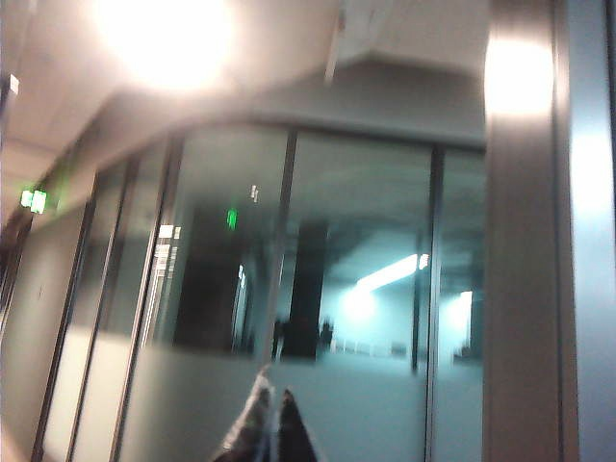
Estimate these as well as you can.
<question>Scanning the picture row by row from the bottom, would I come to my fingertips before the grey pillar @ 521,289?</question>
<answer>Yes.</answer>
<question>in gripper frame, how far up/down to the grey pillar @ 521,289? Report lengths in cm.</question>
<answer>Down: 7.6cm.</answer>
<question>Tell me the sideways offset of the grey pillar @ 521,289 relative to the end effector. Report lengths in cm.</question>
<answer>Right: 12.9cm.</answer>
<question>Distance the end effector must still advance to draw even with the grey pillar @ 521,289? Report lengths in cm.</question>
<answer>About 14.7cm.</answer>
